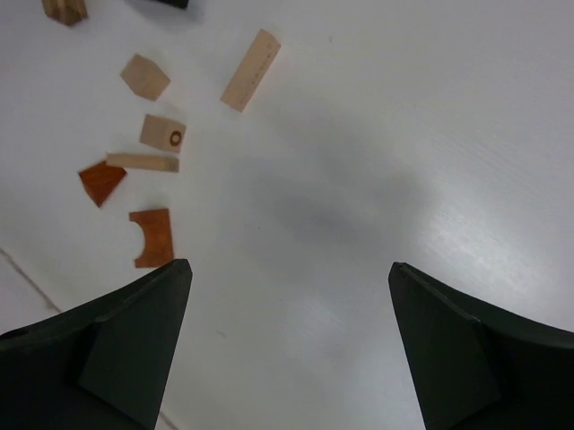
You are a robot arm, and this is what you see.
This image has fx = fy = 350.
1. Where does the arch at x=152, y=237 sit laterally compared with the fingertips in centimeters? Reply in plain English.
Measured left/right from the fingertips, the arch at x=152, y=237 sits 14.7 cm to the left.
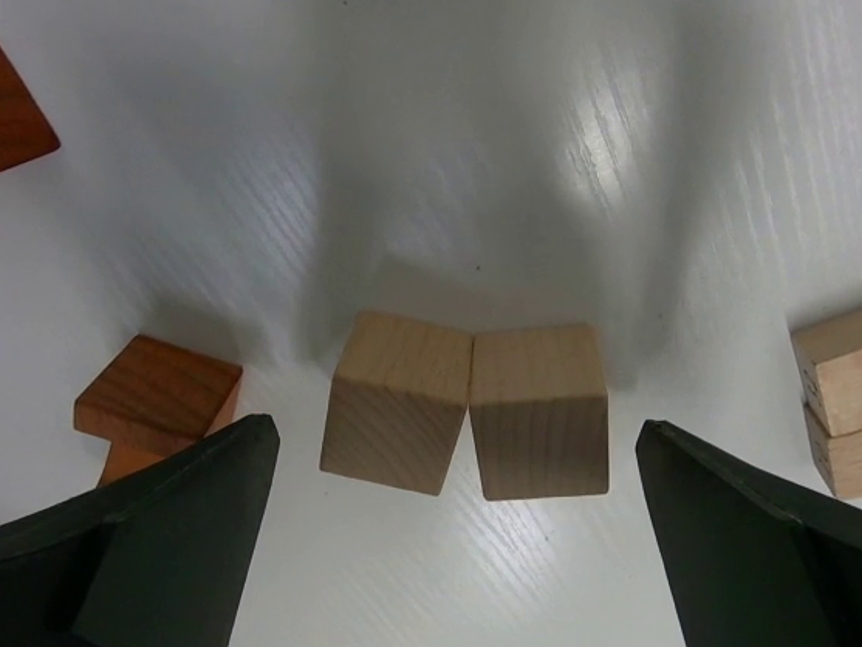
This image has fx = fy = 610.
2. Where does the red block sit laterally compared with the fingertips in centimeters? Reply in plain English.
Measured left/right from the fingertips, the red block sits 7.1 cm to the left.
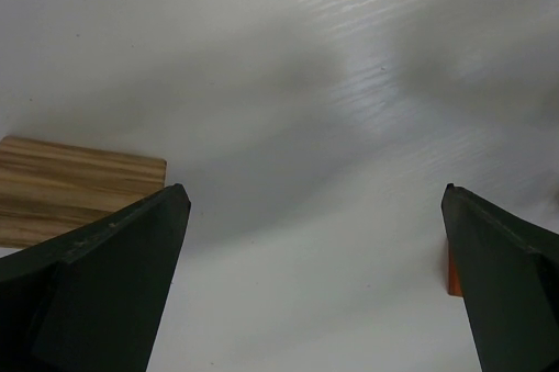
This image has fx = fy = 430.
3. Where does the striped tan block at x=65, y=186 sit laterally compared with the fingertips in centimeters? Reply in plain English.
Measured left/right from the fingertips, the striped tan block at x=65, y=186 sits 8.6 cm to the left.
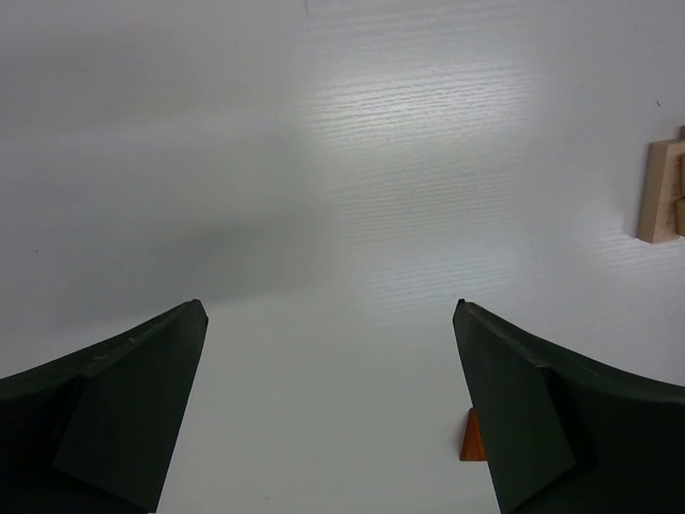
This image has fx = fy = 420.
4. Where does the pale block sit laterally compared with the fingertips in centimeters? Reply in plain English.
Measured left/right from the fingertips, the pale block sits 24.2 cm to the right.
